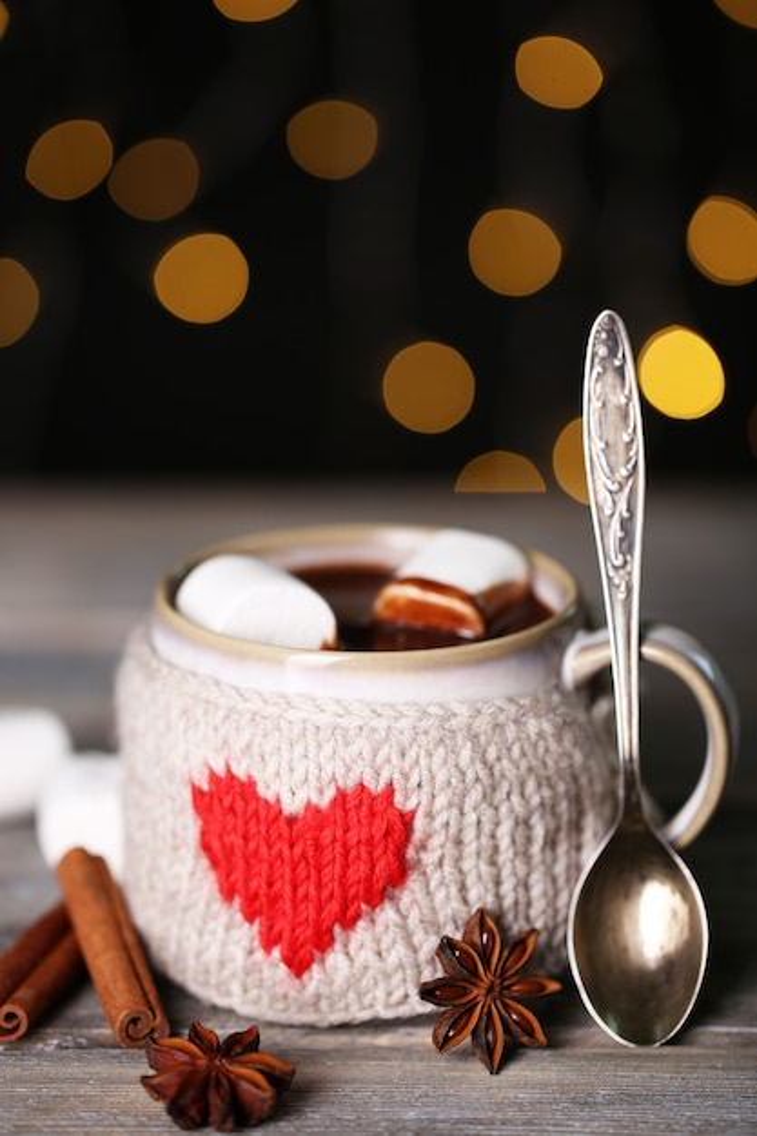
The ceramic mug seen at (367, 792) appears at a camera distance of 41.7 cm.
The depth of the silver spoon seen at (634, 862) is 43.2 cm.
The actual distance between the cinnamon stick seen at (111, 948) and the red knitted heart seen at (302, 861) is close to 5.0 cm.
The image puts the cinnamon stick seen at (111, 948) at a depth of 44.4 cm.
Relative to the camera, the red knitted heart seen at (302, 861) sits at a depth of 42.0 cm.
